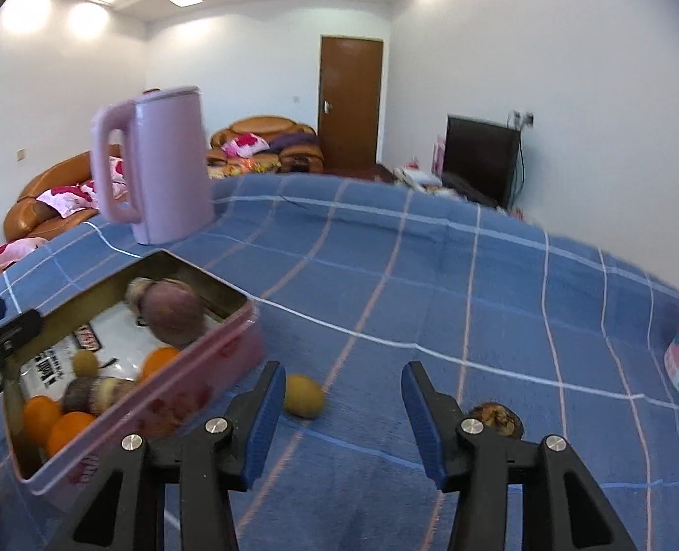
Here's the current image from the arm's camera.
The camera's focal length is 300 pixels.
lens-to-spot at [153, 78] distance	2.98 metres
depth reading for the spot at [153, 511]	0.04 metres
camera-nearest of the spot at [284, 145] and the spot at [348, 142]	the spot at [284, 145]
the spot at [153, 78]–the spot at [284, 145] distance	2.52 metres
the spot at [398, 62] observed depth	3.03 metres
